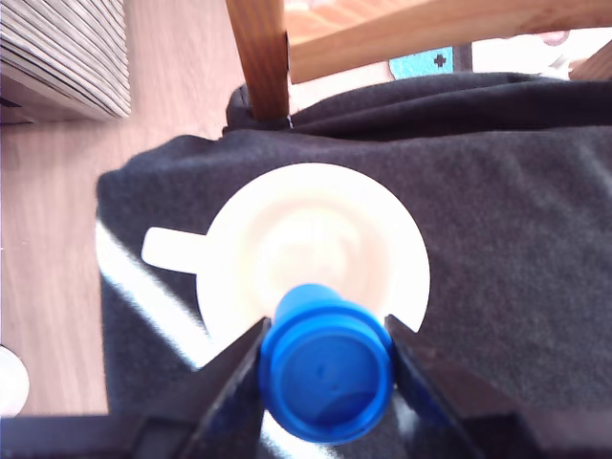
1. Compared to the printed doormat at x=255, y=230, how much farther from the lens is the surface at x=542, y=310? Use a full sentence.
I can't find the printed doormat in this picture.
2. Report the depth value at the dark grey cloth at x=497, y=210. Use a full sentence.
In this image, the depth of the dark grey cloth at x=497, y=210 is roughly 23.5 cm.
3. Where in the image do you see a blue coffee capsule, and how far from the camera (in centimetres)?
x=327, y=365, 9.7 cm
